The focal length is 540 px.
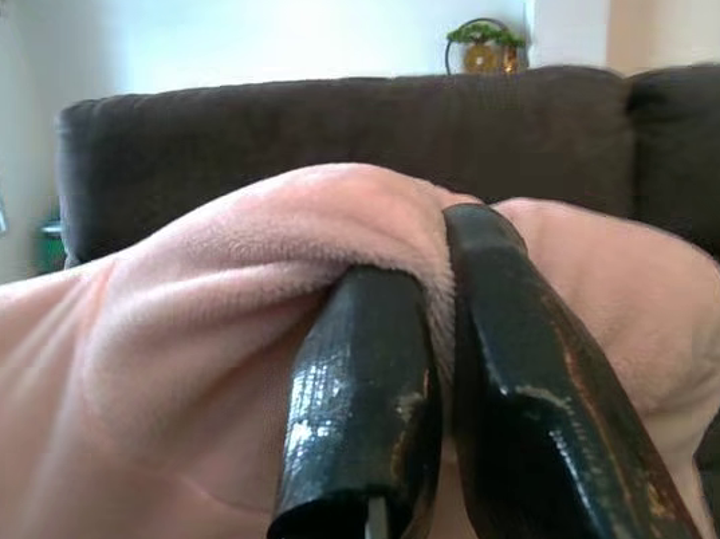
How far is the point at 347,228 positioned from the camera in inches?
2.87

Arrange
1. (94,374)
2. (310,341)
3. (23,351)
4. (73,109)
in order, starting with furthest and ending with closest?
(73,109), (23,351), (94,374), (310,341)

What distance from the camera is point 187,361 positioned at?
80 mm

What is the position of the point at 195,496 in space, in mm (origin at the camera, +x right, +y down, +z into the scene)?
(-26, 36, 86)

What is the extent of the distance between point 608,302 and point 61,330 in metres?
0.100

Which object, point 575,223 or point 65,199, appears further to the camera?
point 65,199

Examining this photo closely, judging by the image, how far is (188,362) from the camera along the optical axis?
0.080m

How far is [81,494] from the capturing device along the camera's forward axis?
0.092 meters

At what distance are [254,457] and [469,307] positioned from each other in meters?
0.042

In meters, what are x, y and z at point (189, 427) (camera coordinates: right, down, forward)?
(-0.026, 0.024, 0.084)

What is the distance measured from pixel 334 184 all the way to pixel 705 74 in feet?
2.834

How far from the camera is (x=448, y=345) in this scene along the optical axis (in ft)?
0.226

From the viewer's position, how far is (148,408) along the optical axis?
83 mm

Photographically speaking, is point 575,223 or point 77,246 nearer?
point 575,223

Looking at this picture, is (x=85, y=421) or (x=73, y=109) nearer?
(x=85, y=421)

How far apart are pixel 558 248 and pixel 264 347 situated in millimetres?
51

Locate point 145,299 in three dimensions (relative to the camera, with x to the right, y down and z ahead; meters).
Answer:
(-0.033, 0.005, 0.083)

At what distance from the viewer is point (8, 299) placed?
0.401ft

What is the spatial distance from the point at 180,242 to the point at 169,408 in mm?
26

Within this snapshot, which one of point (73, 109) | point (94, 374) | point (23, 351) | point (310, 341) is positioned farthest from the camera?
point (73, 109)

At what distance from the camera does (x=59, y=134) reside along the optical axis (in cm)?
66.0

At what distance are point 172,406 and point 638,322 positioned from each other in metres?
0.073

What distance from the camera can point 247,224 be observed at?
3.06 inches
